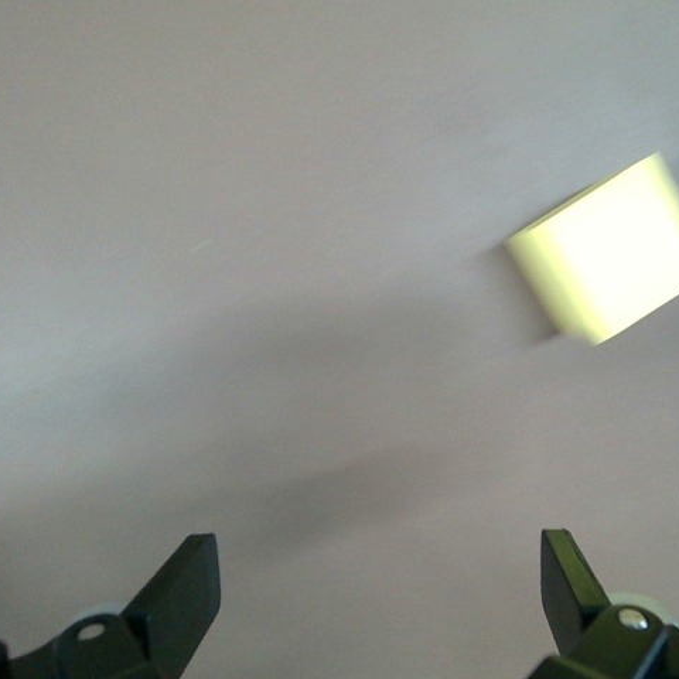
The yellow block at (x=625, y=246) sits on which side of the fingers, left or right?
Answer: Hmm, right.
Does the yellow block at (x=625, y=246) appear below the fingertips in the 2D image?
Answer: No.
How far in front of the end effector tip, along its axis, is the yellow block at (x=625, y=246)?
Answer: The yellow block at (x=625, y=246) is 3.7 inches ahead.
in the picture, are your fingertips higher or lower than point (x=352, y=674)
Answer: In the picture, the fingertips appear higher than point (x=352, y=674).
